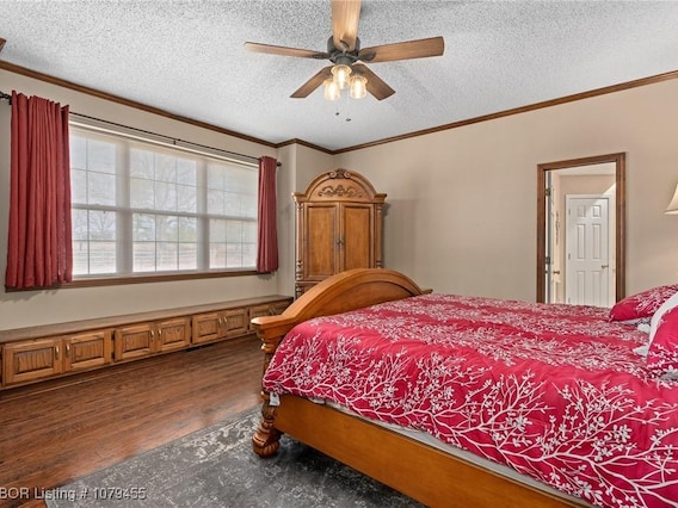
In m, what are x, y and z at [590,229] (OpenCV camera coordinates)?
(3.71, -0.36, 5.24)

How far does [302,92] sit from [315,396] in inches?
83.9

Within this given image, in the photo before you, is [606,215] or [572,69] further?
[606,215]

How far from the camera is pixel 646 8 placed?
2246 millimetres

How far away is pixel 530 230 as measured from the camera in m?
3.84

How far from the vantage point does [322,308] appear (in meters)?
2.26

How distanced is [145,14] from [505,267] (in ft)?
13.0

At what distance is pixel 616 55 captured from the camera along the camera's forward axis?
279cm

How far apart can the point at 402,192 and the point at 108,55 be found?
11.3 feet

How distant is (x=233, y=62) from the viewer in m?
2.96

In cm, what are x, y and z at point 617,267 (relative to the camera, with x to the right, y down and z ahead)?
(263, 13, 334)

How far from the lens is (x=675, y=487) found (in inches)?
37.1

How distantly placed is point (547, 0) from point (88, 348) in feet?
14.3

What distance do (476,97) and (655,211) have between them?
1927 millimetres

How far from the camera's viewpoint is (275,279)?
5323mm

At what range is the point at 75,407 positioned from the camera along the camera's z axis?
2696 mm

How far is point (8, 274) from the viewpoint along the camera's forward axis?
2989 mm

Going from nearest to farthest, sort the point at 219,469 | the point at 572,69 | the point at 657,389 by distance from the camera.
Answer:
the point at 657,389, the point at 219,469, the point at 572,69

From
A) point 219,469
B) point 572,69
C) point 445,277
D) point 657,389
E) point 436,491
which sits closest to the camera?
point 657,389

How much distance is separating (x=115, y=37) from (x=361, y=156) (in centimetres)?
337

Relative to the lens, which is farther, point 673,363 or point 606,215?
point 606,215

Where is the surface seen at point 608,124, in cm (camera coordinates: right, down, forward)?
(258, -124, 339)

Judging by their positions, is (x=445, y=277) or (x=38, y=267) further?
(x=445, y=277)
